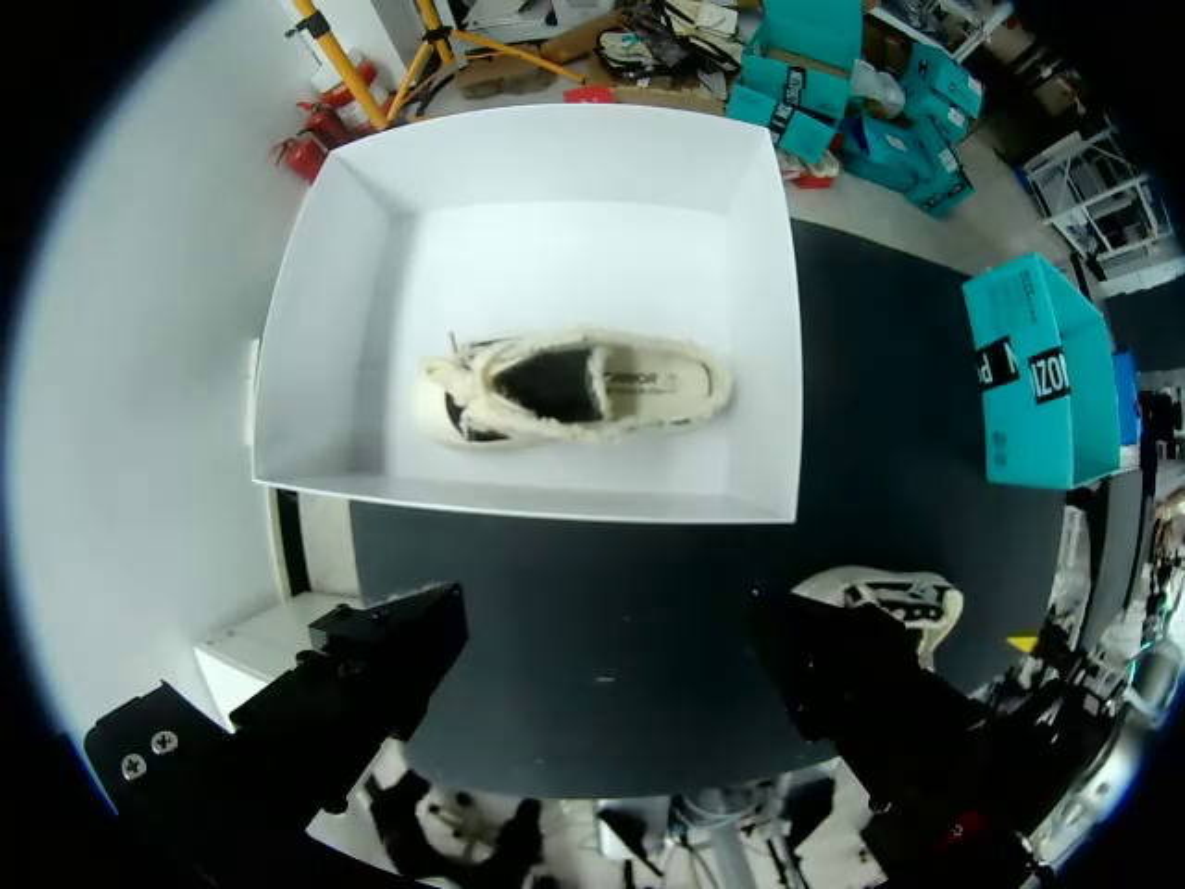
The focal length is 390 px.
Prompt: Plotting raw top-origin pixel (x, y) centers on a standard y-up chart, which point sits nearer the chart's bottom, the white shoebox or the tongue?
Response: The white shoebox.

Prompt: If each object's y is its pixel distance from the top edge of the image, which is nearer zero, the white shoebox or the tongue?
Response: The white shoebox.

